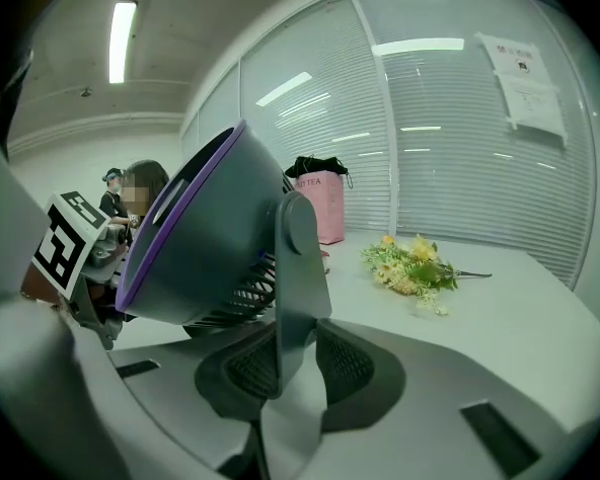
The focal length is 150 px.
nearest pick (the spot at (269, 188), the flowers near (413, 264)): the spot at (269, 188)
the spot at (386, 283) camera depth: 11.0 in
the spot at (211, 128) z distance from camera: 55.9 in
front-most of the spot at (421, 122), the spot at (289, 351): the spot at (289, 351)
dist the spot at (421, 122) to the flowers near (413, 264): 25.4 in
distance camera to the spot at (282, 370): 3.4 in
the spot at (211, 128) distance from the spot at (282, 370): 86.4 in
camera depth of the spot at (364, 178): 25.8 in
